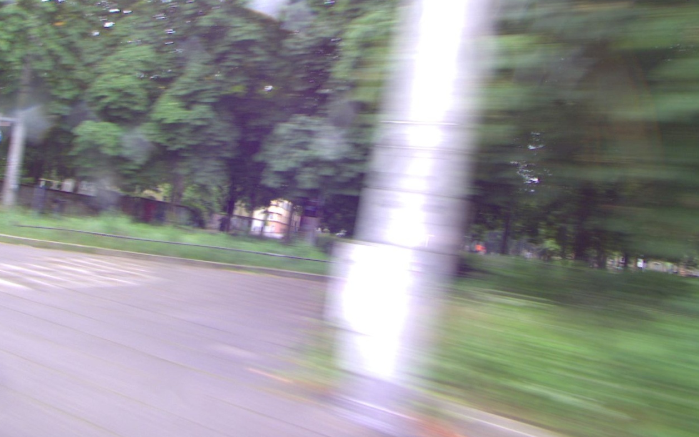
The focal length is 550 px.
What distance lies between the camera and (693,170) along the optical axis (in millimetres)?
5579

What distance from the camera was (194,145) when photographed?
2143 centimetres

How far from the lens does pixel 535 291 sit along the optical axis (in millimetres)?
9265

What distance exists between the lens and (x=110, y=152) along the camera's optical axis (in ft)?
65.6

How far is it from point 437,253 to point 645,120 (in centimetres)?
272

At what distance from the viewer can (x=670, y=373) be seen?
12.7 ft

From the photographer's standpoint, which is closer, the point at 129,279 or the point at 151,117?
the point at 129,279

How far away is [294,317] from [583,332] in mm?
3788

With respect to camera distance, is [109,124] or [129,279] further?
[109,124]

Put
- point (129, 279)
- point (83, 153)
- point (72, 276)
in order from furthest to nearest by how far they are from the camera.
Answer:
point (83, 153), point (129, 279), point (72, 276)

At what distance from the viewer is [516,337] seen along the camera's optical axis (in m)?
4.61

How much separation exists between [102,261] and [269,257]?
4331 millimetres

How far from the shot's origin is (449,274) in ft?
56.5

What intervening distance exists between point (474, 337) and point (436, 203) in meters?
2.01

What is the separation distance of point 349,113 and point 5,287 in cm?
1570

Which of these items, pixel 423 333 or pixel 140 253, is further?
pixel 140 253

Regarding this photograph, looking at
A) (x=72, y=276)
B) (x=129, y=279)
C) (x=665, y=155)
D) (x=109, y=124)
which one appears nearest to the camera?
(x=665, y=155)

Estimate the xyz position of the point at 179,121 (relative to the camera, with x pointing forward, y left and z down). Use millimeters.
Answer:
(21181, 6745, -3714)

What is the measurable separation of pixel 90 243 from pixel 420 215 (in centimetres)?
1114

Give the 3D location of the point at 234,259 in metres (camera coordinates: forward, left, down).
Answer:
(13.46, 2.87, 0.99)

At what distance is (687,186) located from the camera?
5.81 meters

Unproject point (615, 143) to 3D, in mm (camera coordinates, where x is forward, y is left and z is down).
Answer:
(6172, -2788, -768)

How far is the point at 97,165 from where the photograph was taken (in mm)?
21195
